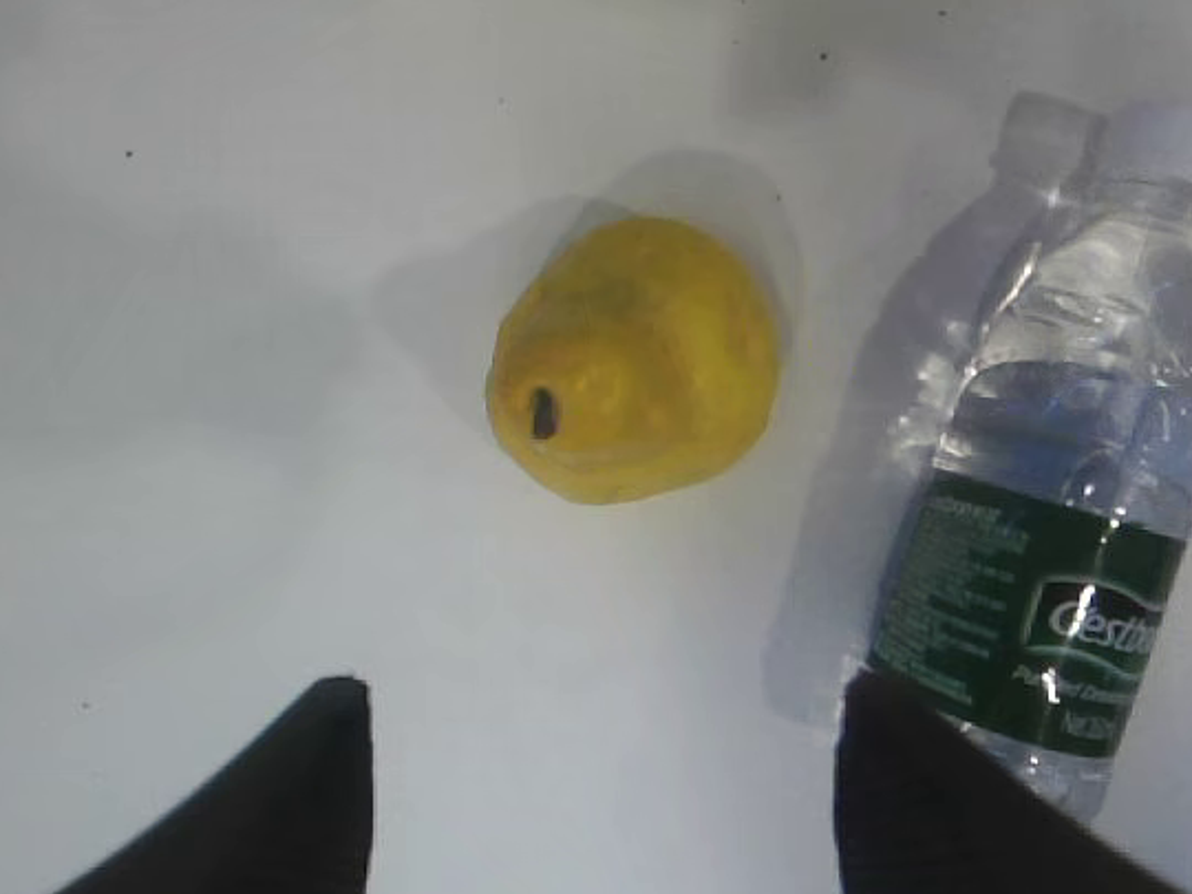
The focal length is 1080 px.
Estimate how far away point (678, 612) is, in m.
0.312
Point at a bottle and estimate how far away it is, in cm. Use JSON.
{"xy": [1076, 453], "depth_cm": 24.8}
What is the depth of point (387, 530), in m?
0.318
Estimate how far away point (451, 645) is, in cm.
31.9
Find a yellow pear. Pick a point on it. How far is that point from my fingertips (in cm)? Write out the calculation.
Where the fingertips would meet: at (604, 753), depth ≈ 12.0 cm
Yellow pear: at (634, 376), depth ≈ 22.9 cm
Ahead = object depth - fingertip depth = 22.9 - 12.0 = 10.9 cm
Right of the fingertips ≈ 0.8 cm
Down from the fingertips ≈ -5.1 cm
Distance = √(ahead² + right² + down²) = √(10.9² + 0.8² + (-5.1)²) = 12.1 cm
